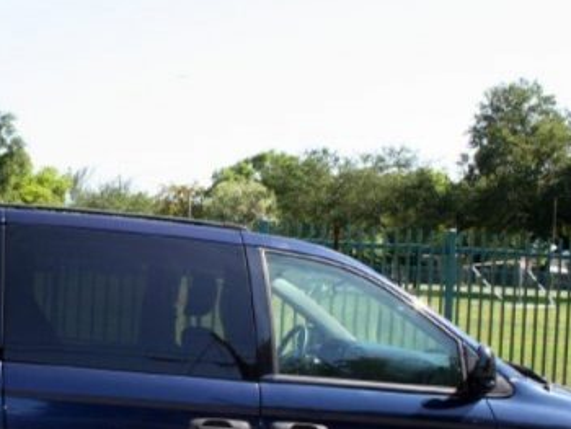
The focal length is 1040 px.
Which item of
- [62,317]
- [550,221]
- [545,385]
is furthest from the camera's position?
[550,221]

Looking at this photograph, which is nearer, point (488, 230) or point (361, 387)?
point (361, 387)

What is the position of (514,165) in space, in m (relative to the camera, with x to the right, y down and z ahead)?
(11.71, -2.50, 56.15)

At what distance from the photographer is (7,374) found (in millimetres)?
4461

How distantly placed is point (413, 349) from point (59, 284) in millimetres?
1777

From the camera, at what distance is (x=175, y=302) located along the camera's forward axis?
4817 mm

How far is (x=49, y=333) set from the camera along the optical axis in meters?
4.59

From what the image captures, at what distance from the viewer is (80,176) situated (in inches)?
2203

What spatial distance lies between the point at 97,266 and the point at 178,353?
1.83 ft

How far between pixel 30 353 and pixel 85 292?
0.40m

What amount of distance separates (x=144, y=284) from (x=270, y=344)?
2.15ft

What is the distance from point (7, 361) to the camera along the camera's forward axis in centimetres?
450

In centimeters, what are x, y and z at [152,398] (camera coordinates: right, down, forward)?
(-59, 82, 458)

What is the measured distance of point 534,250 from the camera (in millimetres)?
11369

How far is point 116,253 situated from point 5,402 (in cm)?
88

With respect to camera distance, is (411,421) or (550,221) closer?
(411,421)

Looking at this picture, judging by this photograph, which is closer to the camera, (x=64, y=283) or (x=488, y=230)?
(x=64, y=283)

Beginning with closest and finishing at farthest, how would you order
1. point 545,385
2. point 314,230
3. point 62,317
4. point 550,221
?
point 62,317 < point 545,385 < point 314,230 < point 550,221

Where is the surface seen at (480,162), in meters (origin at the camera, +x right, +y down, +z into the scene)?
(10.64, -2.86, 59.77)

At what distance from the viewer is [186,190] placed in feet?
194

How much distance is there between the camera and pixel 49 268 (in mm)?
4695

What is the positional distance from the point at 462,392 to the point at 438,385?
4.6 inches

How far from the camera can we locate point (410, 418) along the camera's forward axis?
4987 mm
